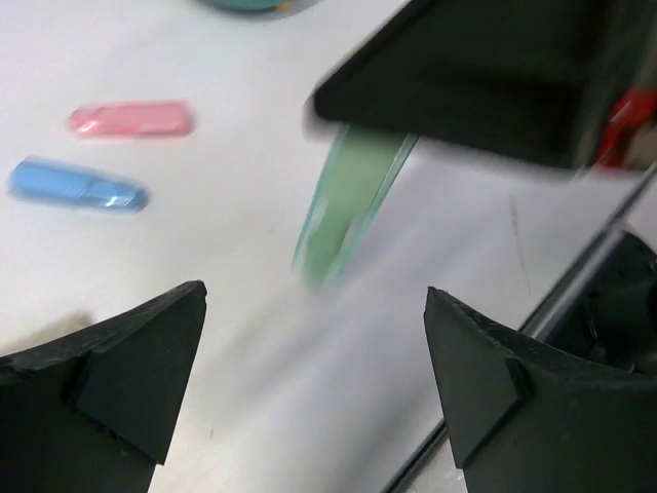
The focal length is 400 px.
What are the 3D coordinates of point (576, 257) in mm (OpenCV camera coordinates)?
(236, 7, 381)

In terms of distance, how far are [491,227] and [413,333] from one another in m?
0.128

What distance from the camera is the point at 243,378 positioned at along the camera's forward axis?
280mm

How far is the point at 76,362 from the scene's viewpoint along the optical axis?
7.7 centimetres

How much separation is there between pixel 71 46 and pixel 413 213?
0.314 m

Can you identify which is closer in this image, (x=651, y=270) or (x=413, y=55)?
(x=413, y=55)

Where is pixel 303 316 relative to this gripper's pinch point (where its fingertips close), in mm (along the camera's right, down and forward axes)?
(-13, 33, 153)

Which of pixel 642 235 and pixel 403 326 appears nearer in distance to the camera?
pixel 403 326

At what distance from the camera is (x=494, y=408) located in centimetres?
8.6

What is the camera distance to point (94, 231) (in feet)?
0.938

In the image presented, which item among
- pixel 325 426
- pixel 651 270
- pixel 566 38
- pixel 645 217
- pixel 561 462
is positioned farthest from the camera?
pixel 645 217

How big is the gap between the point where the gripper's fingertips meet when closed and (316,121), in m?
0.061

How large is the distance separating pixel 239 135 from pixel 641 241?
0.398 meters

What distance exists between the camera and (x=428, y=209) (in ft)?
1.170

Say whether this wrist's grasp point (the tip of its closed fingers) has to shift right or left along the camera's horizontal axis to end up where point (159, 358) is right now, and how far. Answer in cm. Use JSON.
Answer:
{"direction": "left", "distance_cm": 4.1}

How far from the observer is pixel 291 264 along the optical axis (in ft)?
1.025

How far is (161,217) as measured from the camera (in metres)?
0.300

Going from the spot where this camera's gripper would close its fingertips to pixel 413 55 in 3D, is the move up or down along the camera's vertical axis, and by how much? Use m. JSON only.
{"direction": "up", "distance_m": 0.072}

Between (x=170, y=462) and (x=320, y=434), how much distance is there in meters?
0.099

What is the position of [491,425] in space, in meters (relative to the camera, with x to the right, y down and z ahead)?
(0.035, 0.038, 0.087)

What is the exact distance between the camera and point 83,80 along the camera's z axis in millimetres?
318

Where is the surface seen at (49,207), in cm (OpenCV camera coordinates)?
(-19.8, -3.0, 28.4)

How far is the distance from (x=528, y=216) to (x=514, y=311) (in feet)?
0.316

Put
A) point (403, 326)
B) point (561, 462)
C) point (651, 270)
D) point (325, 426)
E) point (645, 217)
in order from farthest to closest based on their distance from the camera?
1. point (645, 217)
2. point (651, 270)
3. point (403, 326)
4. point (325, 426)
5. point (561, 462)

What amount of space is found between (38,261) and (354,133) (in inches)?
10.00

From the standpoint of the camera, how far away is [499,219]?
0.372 m

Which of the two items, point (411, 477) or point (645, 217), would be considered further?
point (645, 217)
